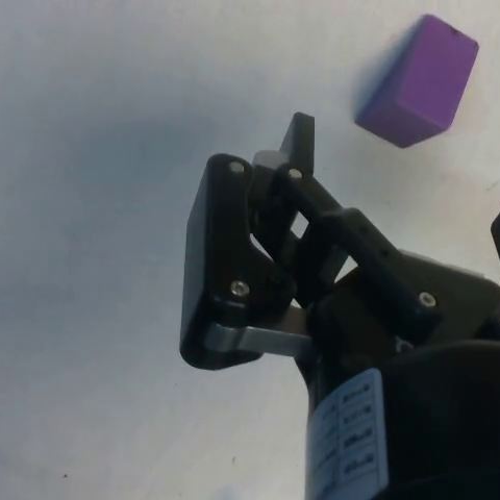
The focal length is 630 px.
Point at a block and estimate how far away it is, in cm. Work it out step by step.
Pixel: (413, 106)
Opposite edges: (390, 142), (462, 33)
Size in the image = √((462 − 390)² + (142 − 33)²) = 131 px
Physical size ≈ 5.7 cm
Depth = focal length × physical size ÷ size in the image = 630 × 5.7 ÷ 131 = 27.4 cm
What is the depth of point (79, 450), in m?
0.465
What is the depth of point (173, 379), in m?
0.418
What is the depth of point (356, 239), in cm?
15.8
